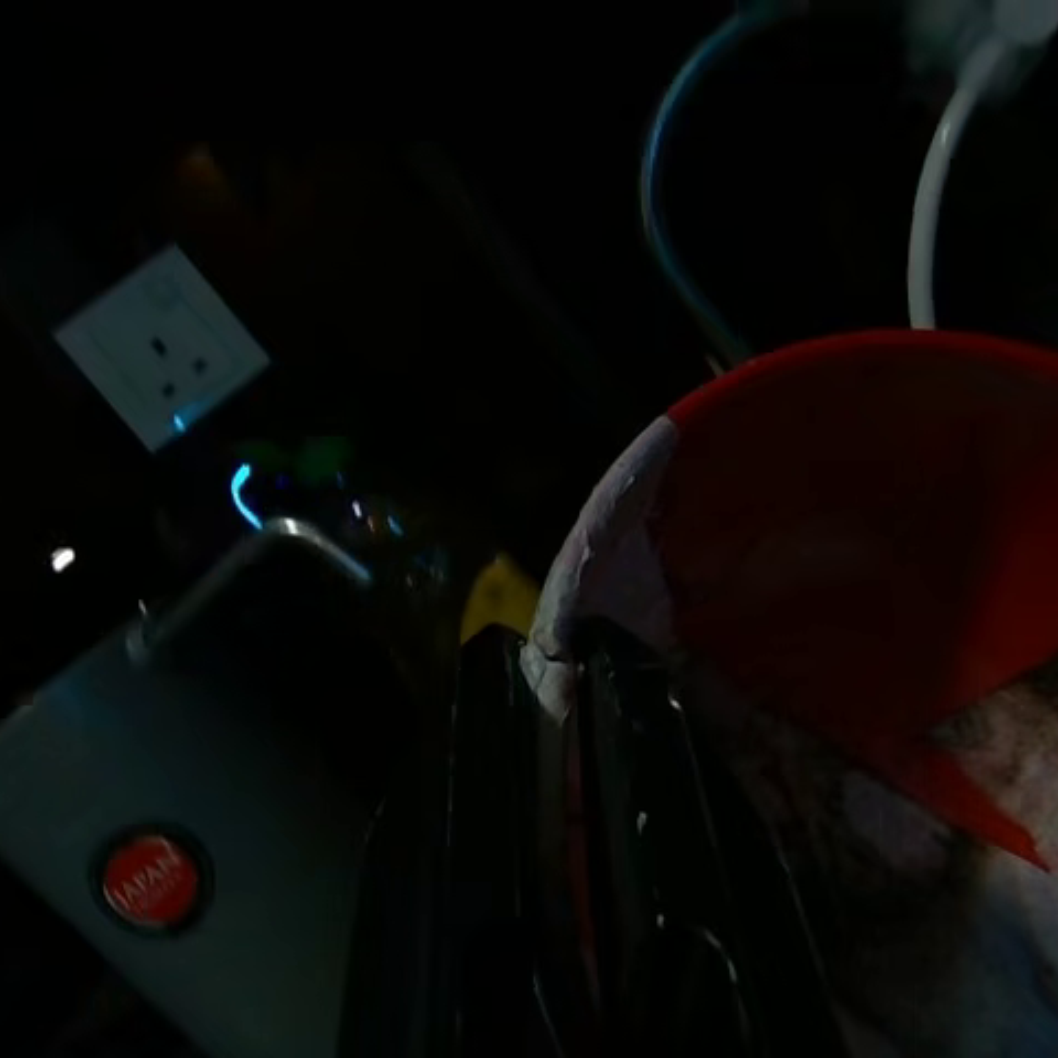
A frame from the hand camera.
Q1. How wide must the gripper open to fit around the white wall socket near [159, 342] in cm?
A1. About 8.0 cm, judging by the image.

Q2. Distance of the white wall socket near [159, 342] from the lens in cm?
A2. That's 46.9 cm.

